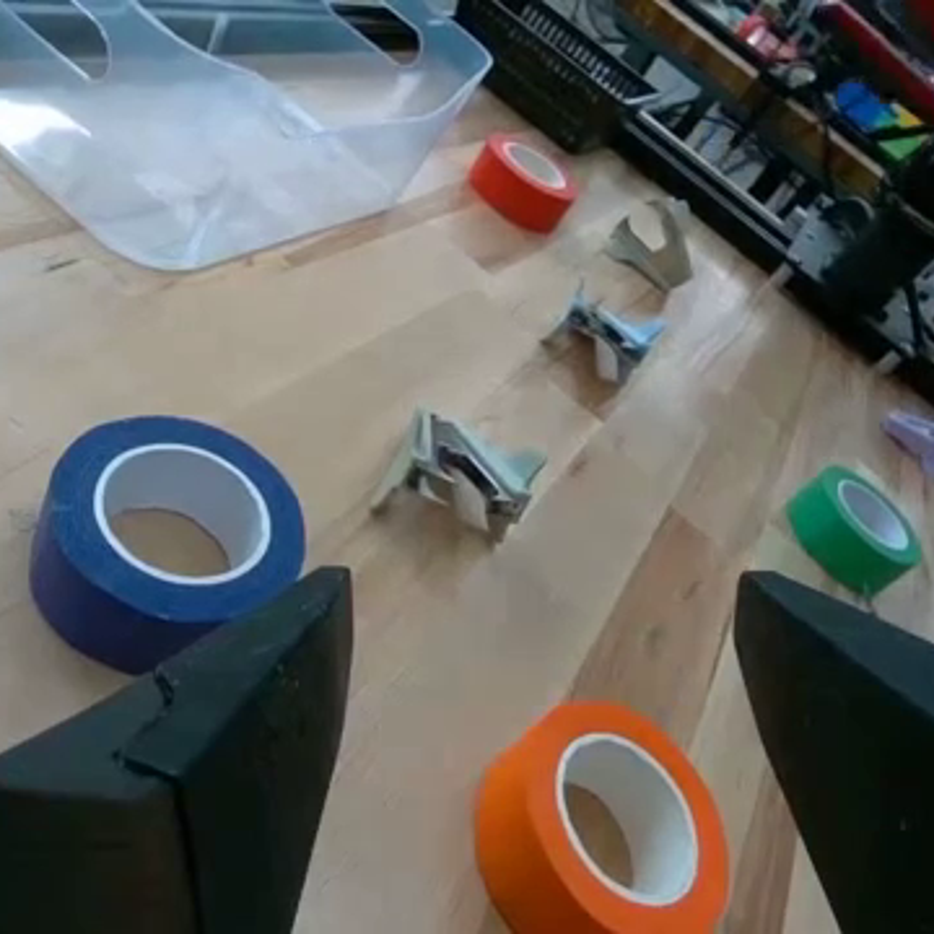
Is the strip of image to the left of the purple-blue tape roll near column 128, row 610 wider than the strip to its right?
no

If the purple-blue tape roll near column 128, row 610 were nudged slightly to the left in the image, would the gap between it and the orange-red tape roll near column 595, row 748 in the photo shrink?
no

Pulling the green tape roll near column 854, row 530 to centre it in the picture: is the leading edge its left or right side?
left

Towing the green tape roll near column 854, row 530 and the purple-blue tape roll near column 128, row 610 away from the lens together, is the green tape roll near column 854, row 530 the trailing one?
no

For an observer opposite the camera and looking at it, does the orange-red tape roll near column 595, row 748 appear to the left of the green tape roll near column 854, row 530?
no

